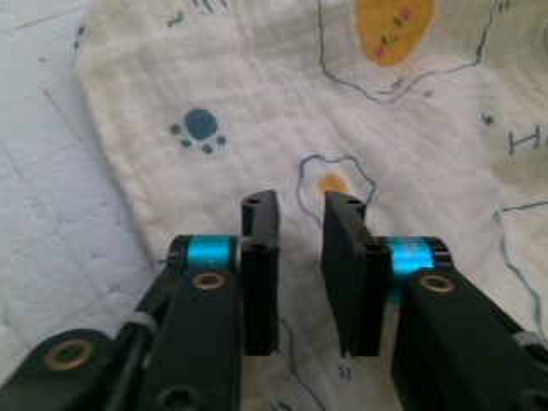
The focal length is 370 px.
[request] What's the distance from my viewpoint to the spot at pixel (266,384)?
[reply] 83 mm
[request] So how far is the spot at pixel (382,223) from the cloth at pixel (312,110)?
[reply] 47 mm
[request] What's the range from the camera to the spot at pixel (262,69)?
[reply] 133 mm
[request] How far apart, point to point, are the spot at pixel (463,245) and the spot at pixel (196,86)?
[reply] 94 mm
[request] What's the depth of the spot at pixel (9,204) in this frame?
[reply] 103 mm
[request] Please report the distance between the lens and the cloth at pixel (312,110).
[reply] 130 mm
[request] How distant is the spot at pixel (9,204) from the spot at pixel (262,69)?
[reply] 91 mm
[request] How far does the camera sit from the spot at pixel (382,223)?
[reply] 110 mm
